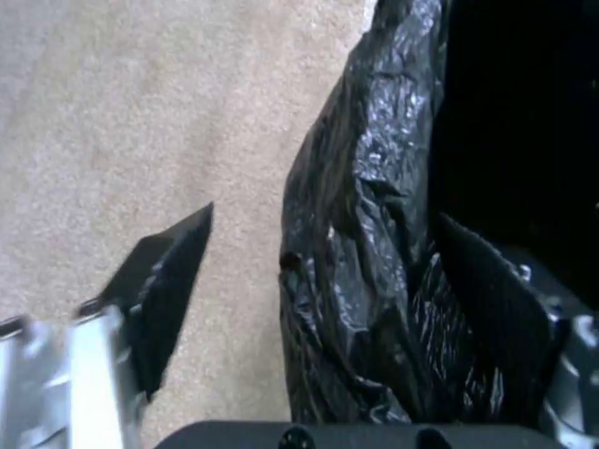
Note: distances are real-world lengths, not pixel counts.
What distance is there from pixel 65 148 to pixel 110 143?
4.4 cm

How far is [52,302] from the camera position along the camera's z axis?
0.29 meters

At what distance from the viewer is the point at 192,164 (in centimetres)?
34.9

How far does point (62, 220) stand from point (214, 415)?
216 mm

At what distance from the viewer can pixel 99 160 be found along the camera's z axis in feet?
1.07

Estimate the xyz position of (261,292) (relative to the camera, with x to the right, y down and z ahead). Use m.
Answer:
(-0.042, 0.055, 0.329)

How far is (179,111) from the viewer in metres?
0.36

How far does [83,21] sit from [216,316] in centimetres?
31.1

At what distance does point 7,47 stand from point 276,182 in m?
0.32

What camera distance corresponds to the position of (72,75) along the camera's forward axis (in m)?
0.34

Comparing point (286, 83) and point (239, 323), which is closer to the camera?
point (239, 323)

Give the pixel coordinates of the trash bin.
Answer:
(375, 249)

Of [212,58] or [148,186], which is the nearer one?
[148,186]

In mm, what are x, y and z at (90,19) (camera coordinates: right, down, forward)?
(-254, -186, 362)

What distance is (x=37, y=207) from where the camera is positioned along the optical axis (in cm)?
30.6

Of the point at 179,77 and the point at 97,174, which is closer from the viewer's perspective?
the point at 97,174

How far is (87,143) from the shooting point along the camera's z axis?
1.074 feet

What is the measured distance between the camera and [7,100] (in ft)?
1.06
